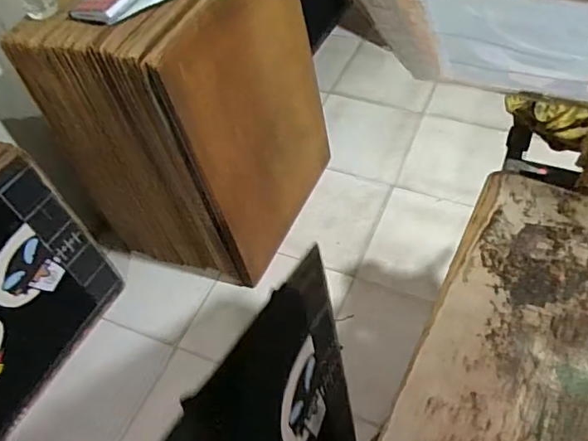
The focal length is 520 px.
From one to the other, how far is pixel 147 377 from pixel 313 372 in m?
0.651

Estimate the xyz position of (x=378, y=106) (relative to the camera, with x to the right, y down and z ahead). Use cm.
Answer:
(34.1, -45.2, 206.3)

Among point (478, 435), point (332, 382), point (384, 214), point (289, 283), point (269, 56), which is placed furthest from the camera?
point (384, 214)

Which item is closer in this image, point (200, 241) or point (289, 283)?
point (289, 283)

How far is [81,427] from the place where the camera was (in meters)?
1.418

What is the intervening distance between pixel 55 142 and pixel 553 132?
126.5cm

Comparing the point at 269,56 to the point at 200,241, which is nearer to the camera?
the point at 269,56

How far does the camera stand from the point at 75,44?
1.128 m

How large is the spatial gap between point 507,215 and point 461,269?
12.7cm

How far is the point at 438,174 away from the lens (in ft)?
6.165

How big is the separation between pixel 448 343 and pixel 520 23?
409 millimetres

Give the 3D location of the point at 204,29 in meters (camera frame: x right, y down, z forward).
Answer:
(-0.190, -0.412, 1.144)

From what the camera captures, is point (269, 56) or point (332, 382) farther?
point (269, 56)

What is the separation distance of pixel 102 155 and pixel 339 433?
0.933 metres

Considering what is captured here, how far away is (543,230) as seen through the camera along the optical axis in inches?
29.38

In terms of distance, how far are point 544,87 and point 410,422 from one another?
42.2cm

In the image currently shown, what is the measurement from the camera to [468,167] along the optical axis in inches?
73.95

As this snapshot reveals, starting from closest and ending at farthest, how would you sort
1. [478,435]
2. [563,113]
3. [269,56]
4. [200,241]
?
[478,435] → [563,113] → [269,56] → [200,241]

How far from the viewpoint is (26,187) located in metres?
1.279

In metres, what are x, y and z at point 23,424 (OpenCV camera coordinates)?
(-0.711, 0.539, 1.405)

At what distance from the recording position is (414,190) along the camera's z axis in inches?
73.22

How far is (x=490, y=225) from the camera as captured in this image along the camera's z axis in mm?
765

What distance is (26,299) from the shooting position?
136.3 centimetres
